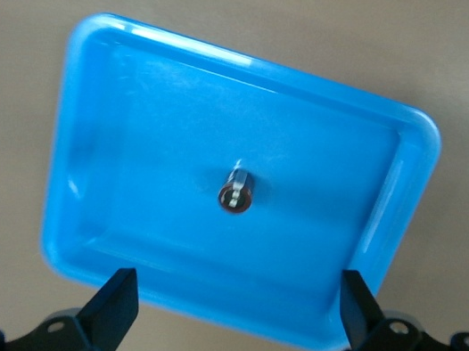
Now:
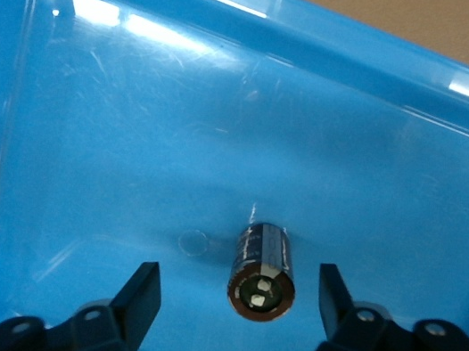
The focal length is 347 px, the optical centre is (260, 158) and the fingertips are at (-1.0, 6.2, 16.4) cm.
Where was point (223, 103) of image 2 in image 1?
[212, 105]
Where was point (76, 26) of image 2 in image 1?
[132, 69]
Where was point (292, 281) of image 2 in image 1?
[249, 191]
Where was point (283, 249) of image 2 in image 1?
[247, 179]
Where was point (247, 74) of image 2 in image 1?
[224, 89]
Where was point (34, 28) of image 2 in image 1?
[111, 71]
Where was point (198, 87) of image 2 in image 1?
[198, 97]
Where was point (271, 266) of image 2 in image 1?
[238, 184]
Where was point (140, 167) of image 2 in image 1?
[170, 142]
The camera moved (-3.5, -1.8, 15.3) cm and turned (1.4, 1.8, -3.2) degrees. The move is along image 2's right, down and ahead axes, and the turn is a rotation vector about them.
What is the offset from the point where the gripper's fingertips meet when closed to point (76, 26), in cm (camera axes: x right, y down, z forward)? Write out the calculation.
Match in image 1: (132, 69)
Lens distortion: small
Without the rotation = (132, 69) rotated by (-1.4, -1.8, 3.2) degrees = (125, 70)
Disparity in x = 125 - 76 = 49 px
Pixels from centre = 125 - 260 = -135 px
Depth = (focal length · move right - pixels from centre · move ahead) / disparity = (347 · (-3.5) - (-135) · 15.3) / 49 = (-1214.5 - (-2065.5)) / 49 = 851 / 49 = 17.4 cm
Right of the camera ≈ -9.4 cm
Down from the camera ≈ -6.7 cm
From the fingertips = (right, down, depth) - fingertips = (-9.4, -6.7, 17.4) - (-1.0, 6.2, 16.4) = (-8.4, -12.9, 1.0) cm
Is that point where the fingertips would close? no
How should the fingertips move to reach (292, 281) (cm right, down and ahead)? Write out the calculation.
Match in image 1: (249, 191)
Lens distortion: small
Without the rotation = (249, 191) rotated by (-1.4, -1.8, 3.2) degrees = (236, 199)
Disparity in y = 199 - 281 = -82 px
Pixels from centre = 199 - 158 = 41 px
Depth = (focal length · move down - pixels from centre · move ahead) / disparity = (347 · (-1.8) - 41 · 15.3) / (-82) = (-624.6 - 627.3) / (-82) = -1251.9 / (-82) = 15.3 cm
Right of the camera = (x - centre x) · depth / focal length = (292 - 260) · 15.3 / 347 = 1.4 cm
Down from the camera = (y - centre y) · depth / focal length = (281 - 158) · 15.3 / 347 = 5.4 cm
From the fingertips = (right, down, depth) - fingertips = (1.4, 5.4, 15.3) - (-1.0, 6.2, 16.4) = (2.4, -0.8, -1.1) cm
Is that point where the fingertips would close? maybe
